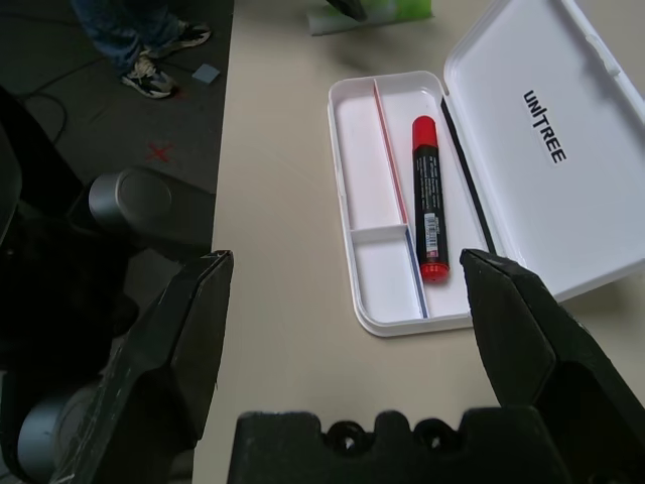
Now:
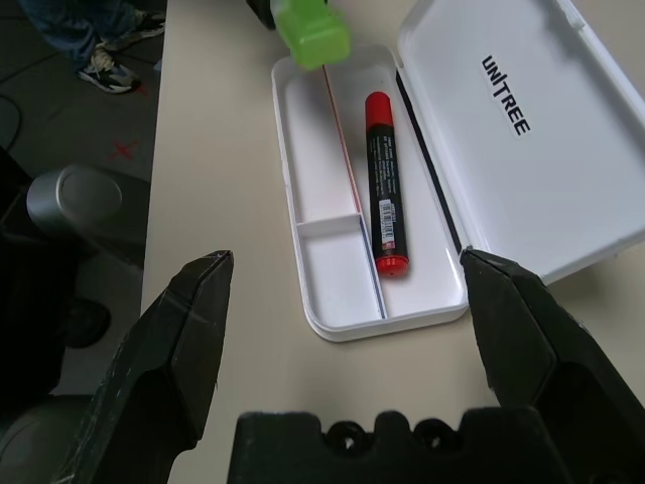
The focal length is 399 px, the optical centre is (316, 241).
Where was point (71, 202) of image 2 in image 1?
[128, 201]
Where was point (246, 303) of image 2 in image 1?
[302, 297]
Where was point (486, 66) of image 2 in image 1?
[527, 99]
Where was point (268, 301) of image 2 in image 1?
[322, 298]
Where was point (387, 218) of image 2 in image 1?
[431, 230]
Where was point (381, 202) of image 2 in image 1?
[426, 215]
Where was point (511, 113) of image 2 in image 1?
[549, 143]
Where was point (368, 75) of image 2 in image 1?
[416, 100]
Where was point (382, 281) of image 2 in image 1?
[425, 286]
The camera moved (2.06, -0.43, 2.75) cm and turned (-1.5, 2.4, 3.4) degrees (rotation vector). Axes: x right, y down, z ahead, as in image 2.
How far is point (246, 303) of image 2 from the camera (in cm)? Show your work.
Match in image 1: (302, 297)
Lens distortion: small
Without the rotation = (302, 297) rotated by (1.5, -2.4, -3.4) degrees = (288, 288)
Shift in x = 288 − 246 = 42 px
Pixels from centre = 288 − 316 = -28 px
Depth = (focal length × move right − pixels from centre × move ahead) / shift = (399 × 2.06 − (-28) × 2.75) / 42 = (821.94 − (-77)) / 42 = 898.94 / 42 = 21.4 cm
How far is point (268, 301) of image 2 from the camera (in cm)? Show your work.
Match in image 1: (322, 298)
Lens distortion: small
Without the rotation = (322, 298) rotated by (1.5, -2.4, -3.4) degrees = (308, 287)
Shift in x = 308 − 268 = 40 px
Pixels from centre = 308 − 316 = -8 px
Depth = (focal length × move right − pixels from centre × move ahead) / shift = (399 × 2.06 − (-8) × 2.75) / 40 = (821.94 − (-22)) / 40 = 843.94 / 40 = 21.1 cm
